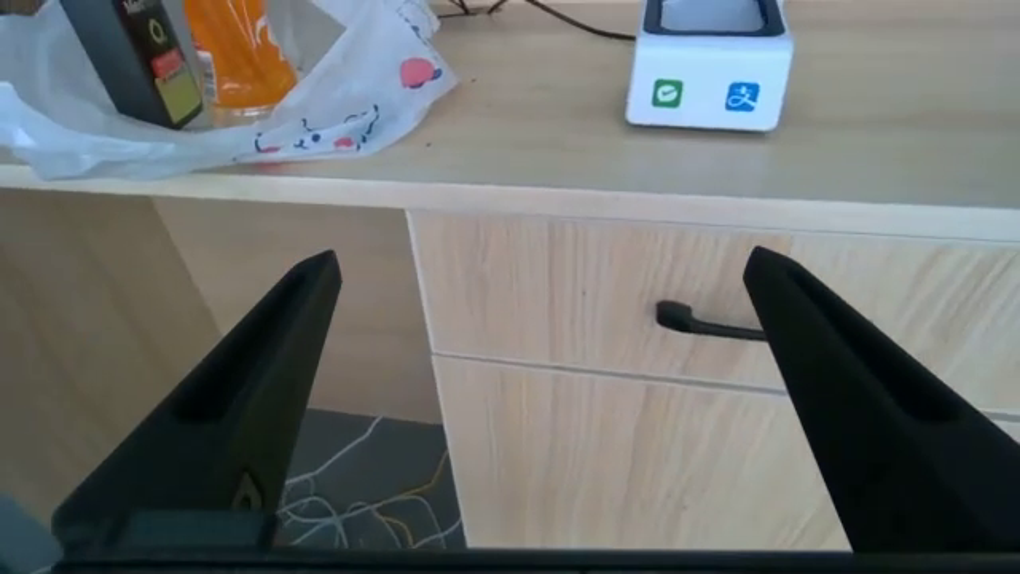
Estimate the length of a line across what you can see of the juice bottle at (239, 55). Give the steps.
Real size ≈ 5.1 cm
Edge pixels: (203, 64), (277, 46)
Size in pixels = √((277 - 203)² + (64 - 46)²) = 76 px
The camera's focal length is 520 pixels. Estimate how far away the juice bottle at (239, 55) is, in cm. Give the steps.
Distance = focal length · real size / size in pixels = 520 · 5.1 / 76 = 34.9 cm
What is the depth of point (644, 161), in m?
0.316
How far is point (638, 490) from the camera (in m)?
0.491
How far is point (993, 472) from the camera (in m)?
0.068
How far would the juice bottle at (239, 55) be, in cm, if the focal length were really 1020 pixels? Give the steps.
Distance = focal length · real size / size in pixels = 1020 · 5.1 / 76 = 68.4 cm
